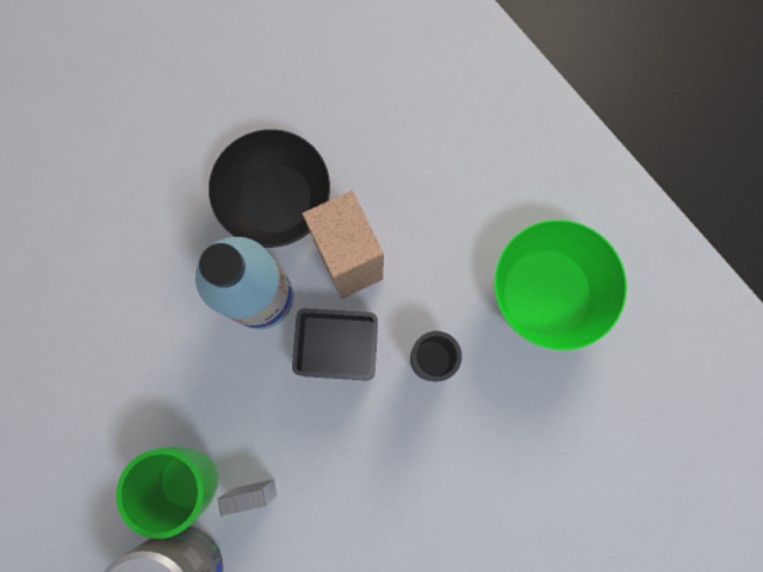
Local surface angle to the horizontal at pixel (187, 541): 90°
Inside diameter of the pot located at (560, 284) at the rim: 4.3 inches
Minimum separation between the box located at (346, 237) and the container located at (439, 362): 2.6 inches
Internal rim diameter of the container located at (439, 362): 1.3 inches
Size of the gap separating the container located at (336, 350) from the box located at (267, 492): 3.7 inches
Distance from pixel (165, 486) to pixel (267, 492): 4.1 inches
